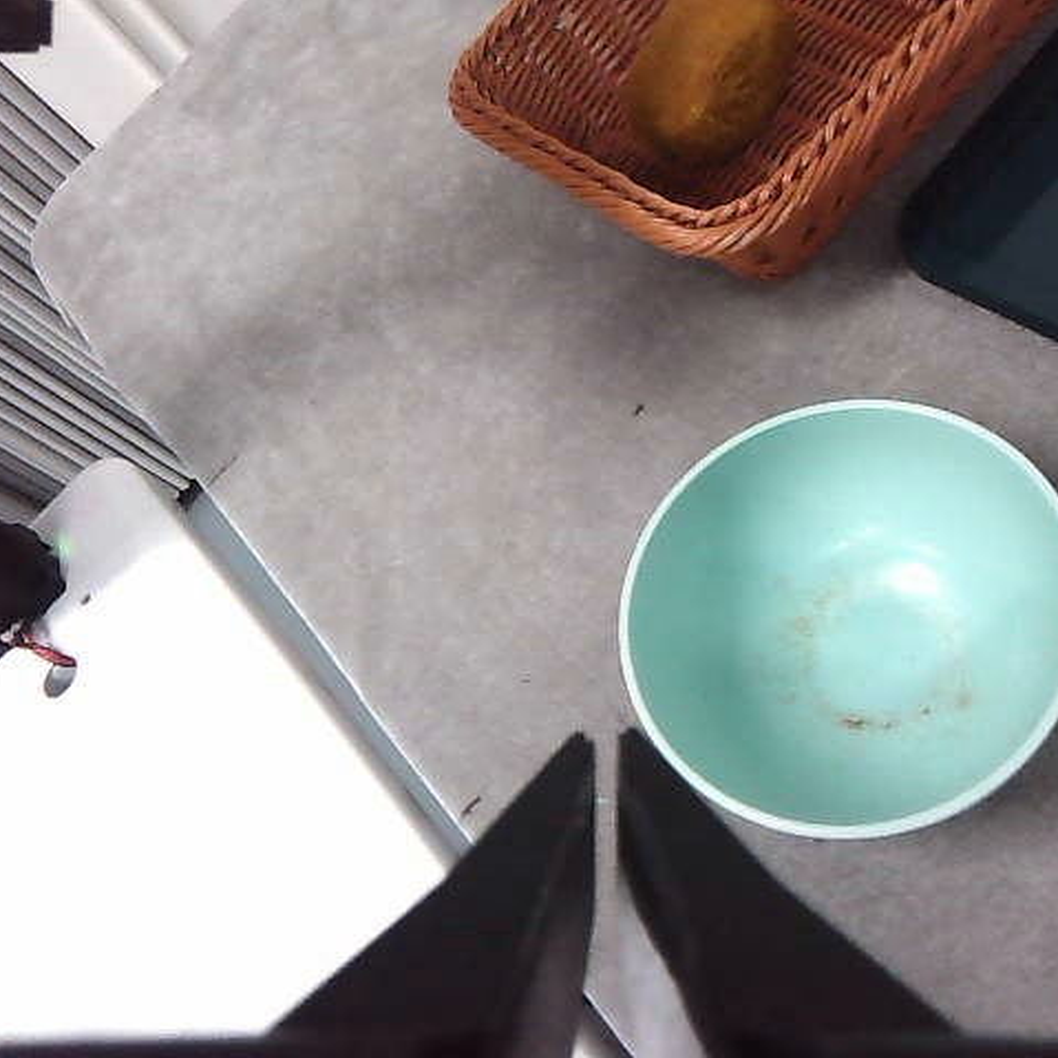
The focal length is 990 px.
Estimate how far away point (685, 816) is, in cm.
9.7
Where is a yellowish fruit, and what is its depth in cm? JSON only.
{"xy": [710, 71], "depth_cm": 36.8}
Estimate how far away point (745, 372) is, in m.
0.367
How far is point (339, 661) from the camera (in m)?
0.385
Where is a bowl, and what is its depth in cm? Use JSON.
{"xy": [853, 619], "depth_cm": 30.9}
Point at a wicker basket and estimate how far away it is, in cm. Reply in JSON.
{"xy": [805, 164], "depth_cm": 31.7}
